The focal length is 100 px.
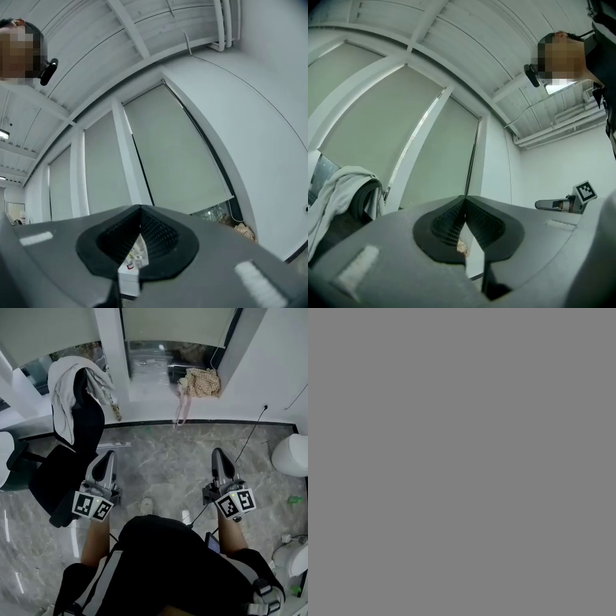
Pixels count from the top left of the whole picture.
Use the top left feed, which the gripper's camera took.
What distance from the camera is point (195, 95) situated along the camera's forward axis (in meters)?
0.864

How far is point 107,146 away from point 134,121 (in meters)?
0.490

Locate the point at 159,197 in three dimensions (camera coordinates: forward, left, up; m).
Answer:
(0.931, -0.061, -0.423)

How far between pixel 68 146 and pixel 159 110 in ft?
6.324

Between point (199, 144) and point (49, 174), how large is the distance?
3.249m

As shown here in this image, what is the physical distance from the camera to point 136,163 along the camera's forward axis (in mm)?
981

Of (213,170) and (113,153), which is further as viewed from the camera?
(113,153)

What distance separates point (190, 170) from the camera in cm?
92.5

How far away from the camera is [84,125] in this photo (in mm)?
1476

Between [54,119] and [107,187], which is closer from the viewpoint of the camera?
[107,187]

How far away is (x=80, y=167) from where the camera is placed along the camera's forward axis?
3.880 feet

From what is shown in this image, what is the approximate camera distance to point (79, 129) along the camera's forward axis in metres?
1.452

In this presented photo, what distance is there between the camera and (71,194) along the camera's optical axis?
1011 millimetres

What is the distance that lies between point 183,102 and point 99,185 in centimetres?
141.7

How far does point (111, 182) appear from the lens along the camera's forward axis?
1.032 metres

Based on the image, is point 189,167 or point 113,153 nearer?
point 189,167

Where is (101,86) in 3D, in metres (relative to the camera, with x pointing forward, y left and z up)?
(1.177, 0.733, 0.989)

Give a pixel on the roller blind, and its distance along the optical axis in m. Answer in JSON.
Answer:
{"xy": [182, 155], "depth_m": 0.985}
